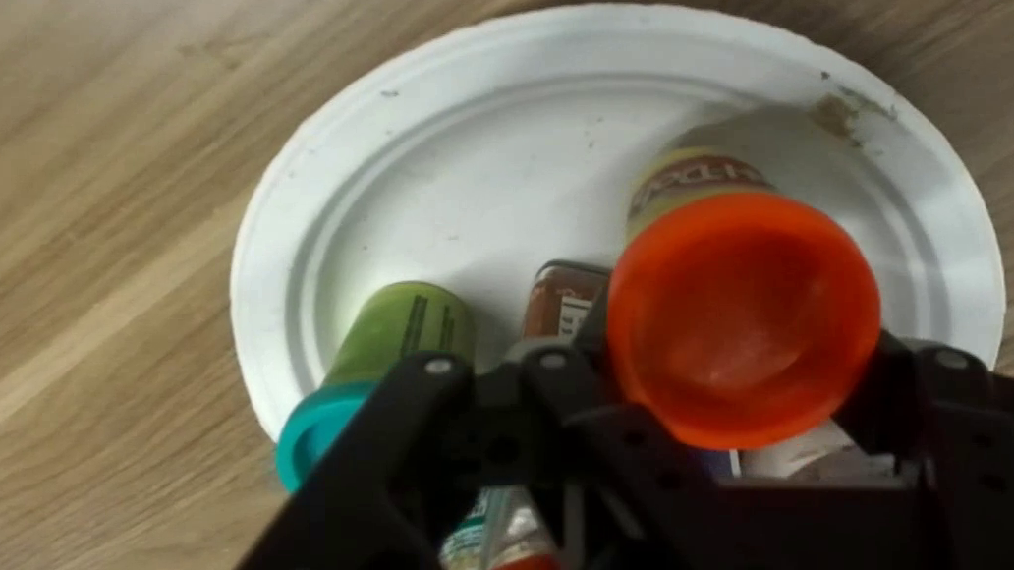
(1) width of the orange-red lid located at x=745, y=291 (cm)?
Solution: 5.2 cm
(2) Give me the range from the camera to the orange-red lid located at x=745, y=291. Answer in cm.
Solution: 14.1 cm
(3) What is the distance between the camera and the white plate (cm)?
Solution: 19.9 cm
